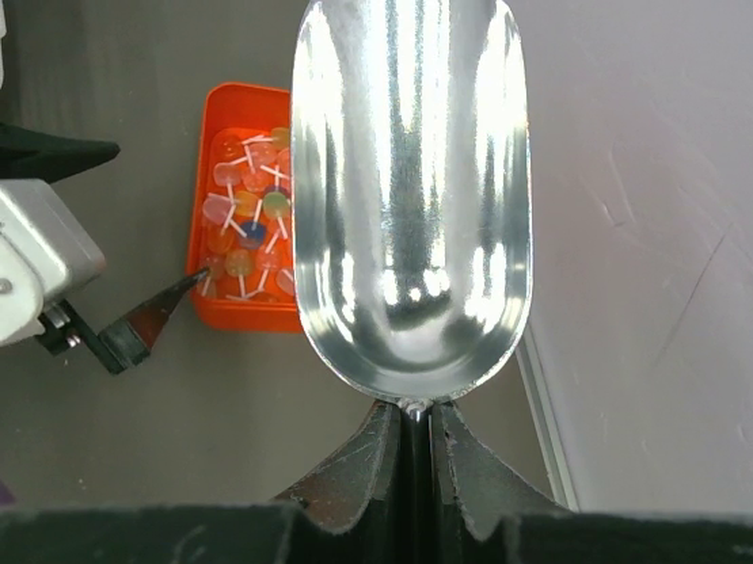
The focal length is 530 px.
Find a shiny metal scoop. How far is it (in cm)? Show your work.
Position in the image: (411, 155)
Opposite edges: (294, 203), (529, 198)
Size in the image = √((529 - 294)² + (203 - 198)²) = 235 px
True size ≈ 5.6 cm
Distance = focal length · true size / size in the image = 530 · 5.6 / 235 = 12.6 cm
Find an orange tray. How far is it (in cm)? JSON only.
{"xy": [239, 109], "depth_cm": 43.8}
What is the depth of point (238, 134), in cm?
45.7
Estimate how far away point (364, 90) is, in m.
0.119
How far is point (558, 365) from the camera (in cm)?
48.8
